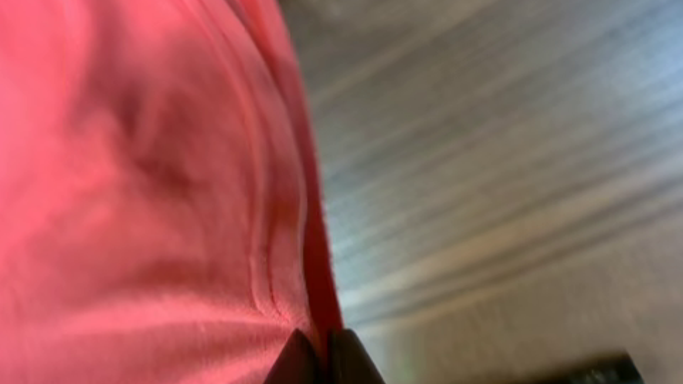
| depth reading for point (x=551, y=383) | 11.5 inches |
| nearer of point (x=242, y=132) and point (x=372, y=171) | point (x=242, y=132) |
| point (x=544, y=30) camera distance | 7.3 inches |
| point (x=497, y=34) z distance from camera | 7.4 inches |
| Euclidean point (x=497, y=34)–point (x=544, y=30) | 0.7 inches |
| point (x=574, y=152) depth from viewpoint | 8.4 inches |
